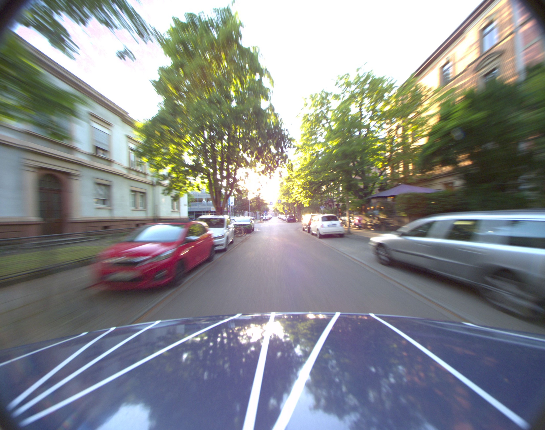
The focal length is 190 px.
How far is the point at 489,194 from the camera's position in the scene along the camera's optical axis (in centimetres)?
721

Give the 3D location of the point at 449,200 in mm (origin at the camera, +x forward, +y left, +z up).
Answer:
(11061, -10167, 981)

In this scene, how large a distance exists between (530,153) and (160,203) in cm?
2363

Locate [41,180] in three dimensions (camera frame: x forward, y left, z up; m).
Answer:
(9.89, 12.01, 1.91)

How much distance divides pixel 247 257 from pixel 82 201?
11.7m

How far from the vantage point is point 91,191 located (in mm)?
12267

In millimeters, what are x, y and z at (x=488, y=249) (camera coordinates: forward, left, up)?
(2907, -3270, -488)

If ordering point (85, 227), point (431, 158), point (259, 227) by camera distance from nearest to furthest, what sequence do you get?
point (431, 158) → point (85, 227) → point (259, 227)

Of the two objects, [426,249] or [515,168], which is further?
[515,168]

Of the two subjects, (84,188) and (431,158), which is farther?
(84,188)

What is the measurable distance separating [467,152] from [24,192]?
1863 cm

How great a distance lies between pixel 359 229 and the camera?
16.4 metres

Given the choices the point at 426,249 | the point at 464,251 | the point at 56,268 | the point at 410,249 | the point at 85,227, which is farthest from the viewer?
the point at 85,227

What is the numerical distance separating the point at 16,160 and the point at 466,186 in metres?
19.9

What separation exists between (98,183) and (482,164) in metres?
20.2

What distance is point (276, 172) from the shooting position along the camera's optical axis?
15080mm

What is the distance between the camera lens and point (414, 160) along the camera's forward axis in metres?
16.7

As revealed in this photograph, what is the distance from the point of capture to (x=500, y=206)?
6.85m

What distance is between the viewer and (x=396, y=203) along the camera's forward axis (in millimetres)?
12258

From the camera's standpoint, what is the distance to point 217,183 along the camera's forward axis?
13.7 metres

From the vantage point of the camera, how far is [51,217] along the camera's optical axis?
10.3 metres

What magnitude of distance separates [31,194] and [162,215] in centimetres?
1030

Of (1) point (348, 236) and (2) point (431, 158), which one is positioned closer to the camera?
(2) point (431, 158)
